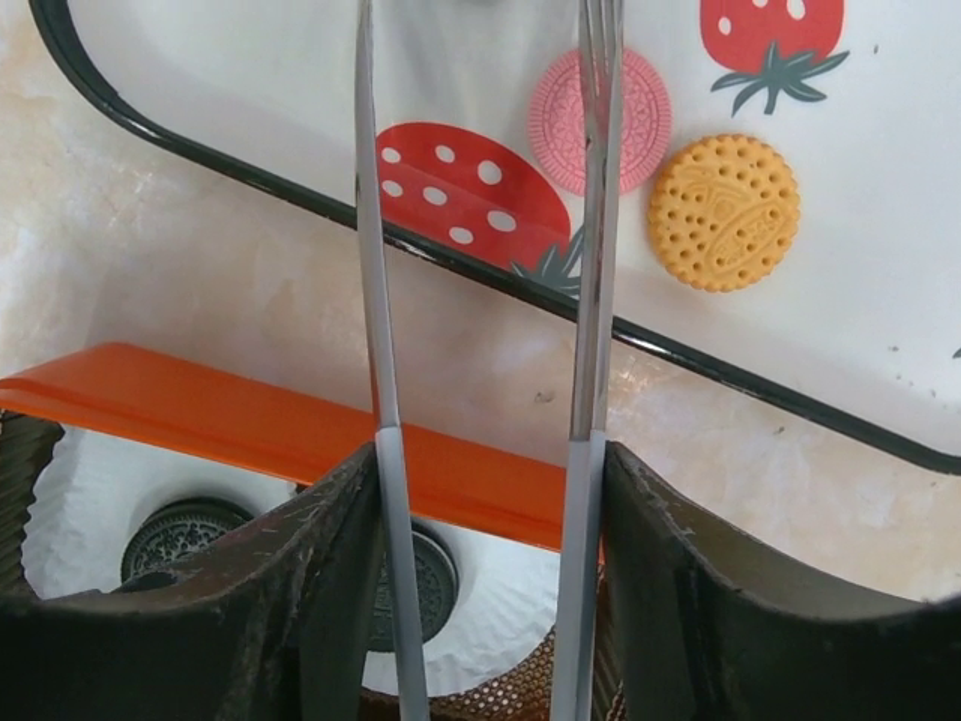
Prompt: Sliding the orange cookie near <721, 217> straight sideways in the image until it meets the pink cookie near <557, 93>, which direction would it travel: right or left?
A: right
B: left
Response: B

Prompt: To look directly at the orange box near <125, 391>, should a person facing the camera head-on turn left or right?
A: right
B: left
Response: A

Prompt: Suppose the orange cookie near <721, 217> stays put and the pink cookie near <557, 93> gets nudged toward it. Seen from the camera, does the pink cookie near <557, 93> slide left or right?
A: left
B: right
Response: B

